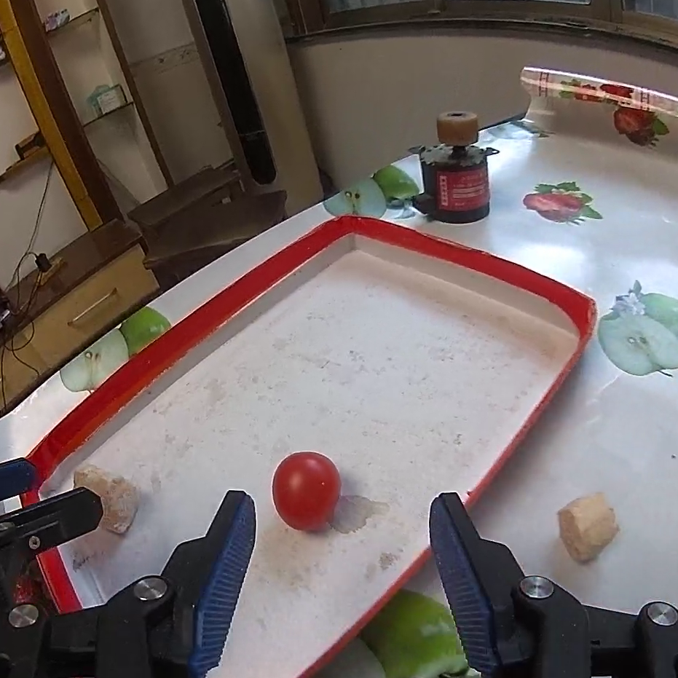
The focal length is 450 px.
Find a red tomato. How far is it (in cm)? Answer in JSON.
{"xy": [305, 485], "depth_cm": 18.5}
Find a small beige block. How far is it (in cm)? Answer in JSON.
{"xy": [588, 524], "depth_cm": 14.9}
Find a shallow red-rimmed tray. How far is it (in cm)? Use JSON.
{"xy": [394, 350], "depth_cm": 26.0}
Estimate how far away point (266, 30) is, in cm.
138.1
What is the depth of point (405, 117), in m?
1.52
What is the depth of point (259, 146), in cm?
170.0
